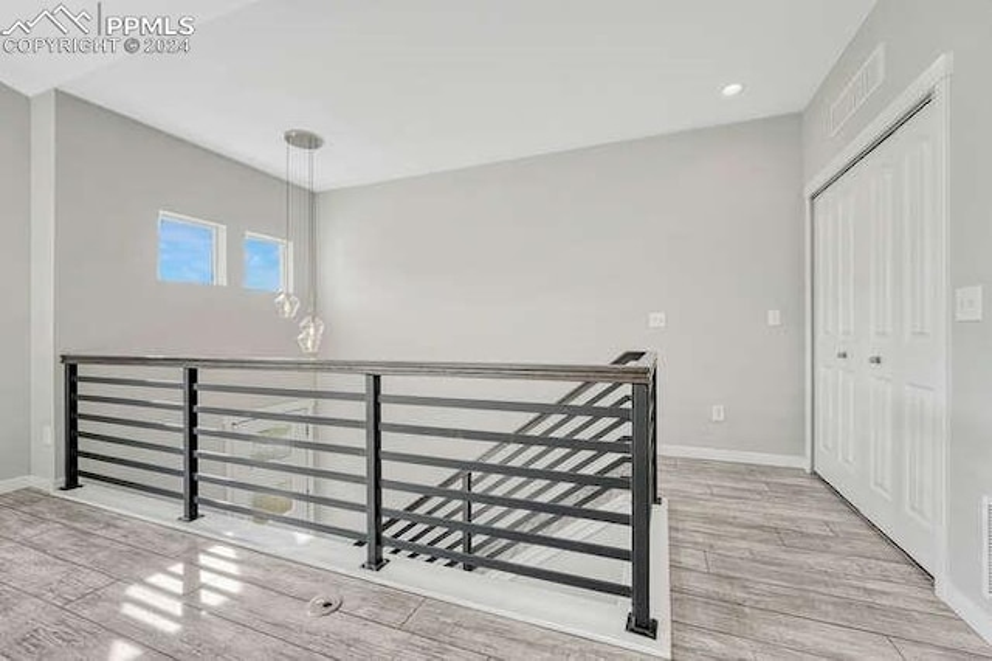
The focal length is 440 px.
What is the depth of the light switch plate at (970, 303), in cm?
160.3
